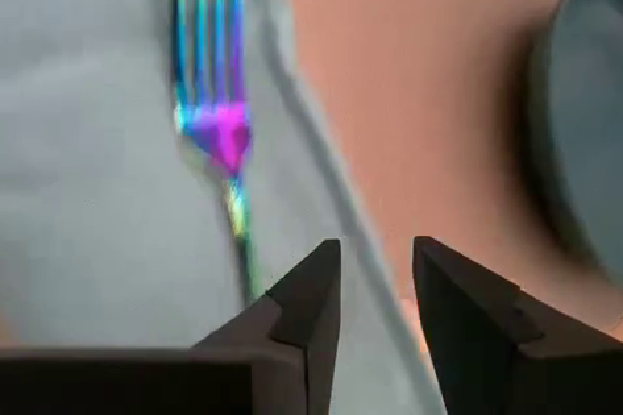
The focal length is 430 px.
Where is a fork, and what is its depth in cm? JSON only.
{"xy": [211, 104], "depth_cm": 15.4}
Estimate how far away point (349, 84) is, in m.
0.189
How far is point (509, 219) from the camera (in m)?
0.233
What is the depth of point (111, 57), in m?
0.139
